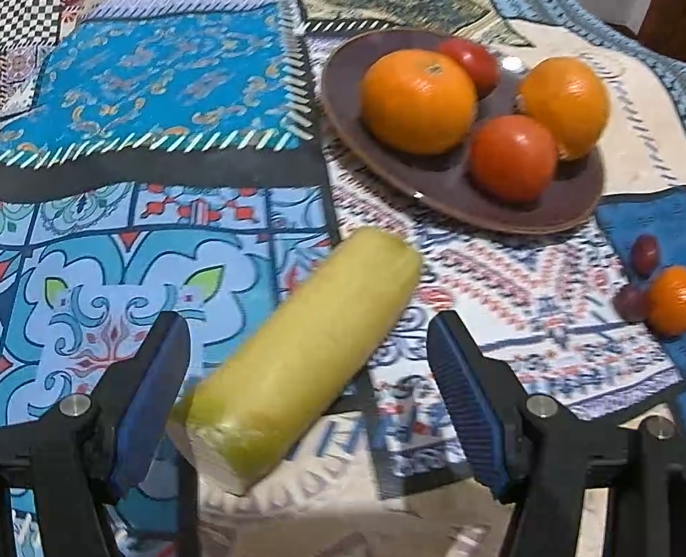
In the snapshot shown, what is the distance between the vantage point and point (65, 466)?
5.8 centimetres

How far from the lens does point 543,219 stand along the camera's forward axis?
0.718 feet

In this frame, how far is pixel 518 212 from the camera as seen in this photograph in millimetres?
223

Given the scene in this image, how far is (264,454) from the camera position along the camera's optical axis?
124mm

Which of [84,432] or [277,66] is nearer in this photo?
[84,432]

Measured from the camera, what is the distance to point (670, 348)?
192 mm

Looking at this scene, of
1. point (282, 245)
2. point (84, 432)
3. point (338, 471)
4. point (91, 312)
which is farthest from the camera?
point (282, 245)

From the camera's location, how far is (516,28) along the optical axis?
1.334 feet

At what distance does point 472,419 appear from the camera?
0.284ft

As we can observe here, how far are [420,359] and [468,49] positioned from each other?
0.638ft

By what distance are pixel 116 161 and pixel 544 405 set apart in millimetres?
228

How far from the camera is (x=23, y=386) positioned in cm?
14.3

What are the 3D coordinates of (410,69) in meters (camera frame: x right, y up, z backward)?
(0.037, 0.107, -0.206)

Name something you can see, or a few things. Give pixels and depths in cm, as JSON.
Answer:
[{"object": "brown plate", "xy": [580, 210], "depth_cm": 22.2}, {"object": "patchwork cloth", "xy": [168, 89], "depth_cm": 24.9}, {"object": "yellow cylinder fruit", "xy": [303, 359], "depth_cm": 13.8}]

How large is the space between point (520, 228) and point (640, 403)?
107mm

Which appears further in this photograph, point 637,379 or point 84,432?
point 637,379

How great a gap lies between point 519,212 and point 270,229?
13.2 centimetres

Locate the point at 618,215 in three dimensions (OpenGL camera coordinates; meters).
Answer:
(0.182, 0.033, -0.244)
